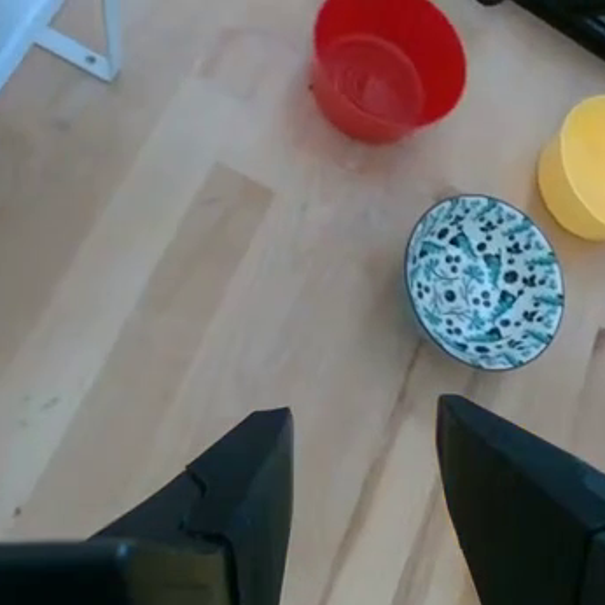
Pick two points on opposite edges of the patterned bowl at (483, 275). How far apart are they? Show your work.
True size ≈ 11.7 cm
Opposite edges: (485, 196), (485, 368)
Size in pixels = 368 − 196 = 172 px
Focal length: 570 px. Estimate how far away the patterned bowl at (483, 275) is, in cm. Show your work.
Depth = focal length × true size ÷ size in pixels = 570 × 11.7 ÷ 172 = 38.8 cm
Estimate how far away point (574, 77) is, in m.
0.508
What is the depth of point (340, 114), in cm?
41.2
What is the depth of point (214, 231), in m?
0.385
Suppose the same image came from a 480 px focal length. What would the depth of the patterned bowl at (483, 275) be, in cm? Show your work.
Depth = focal length × true size ÷ size in pixels = 480 × 11.7 ÷ 172 = 32.7 cm
